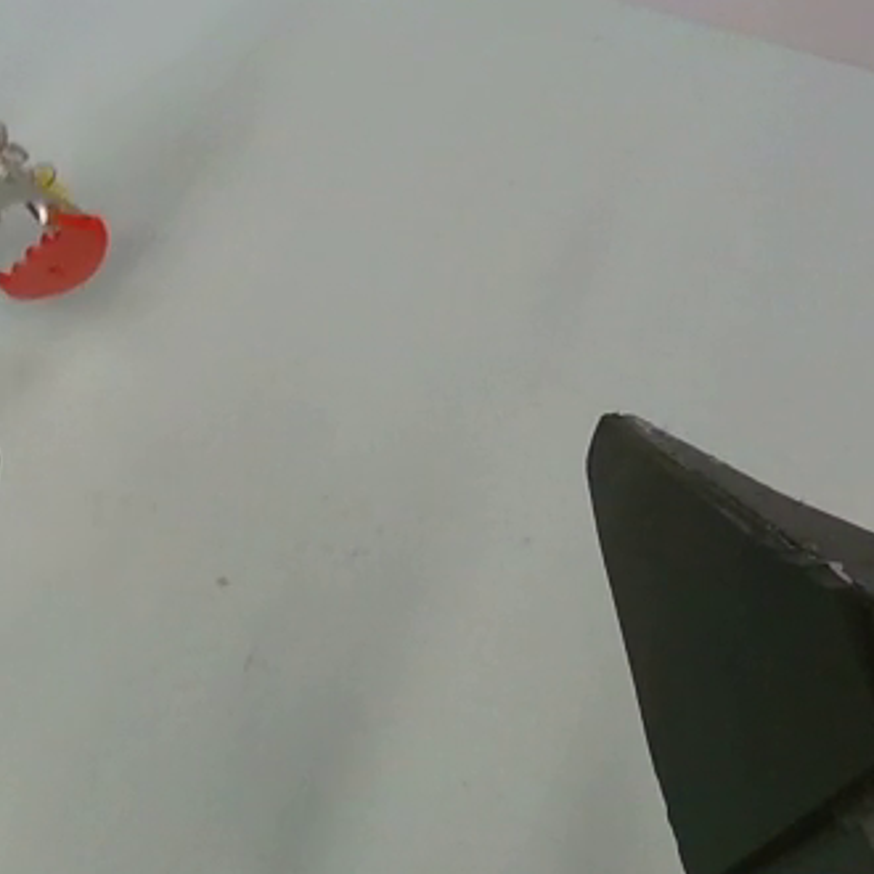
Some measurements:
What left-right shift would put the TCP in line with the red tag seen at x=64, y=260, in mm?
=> Approximately 95 mm left.
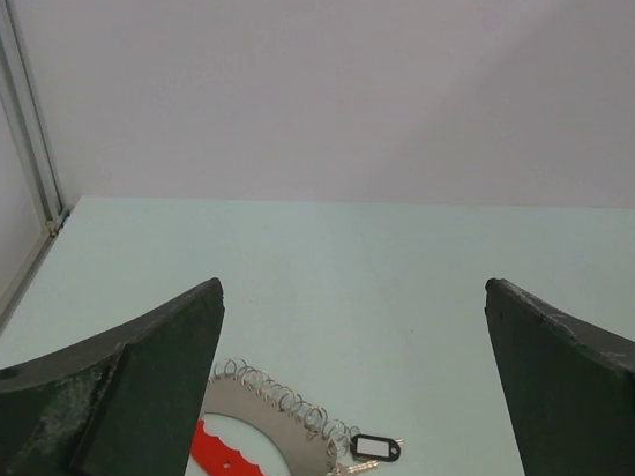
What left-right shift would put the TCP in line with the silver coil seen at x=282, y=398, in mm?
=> Approximately 71 mm left.
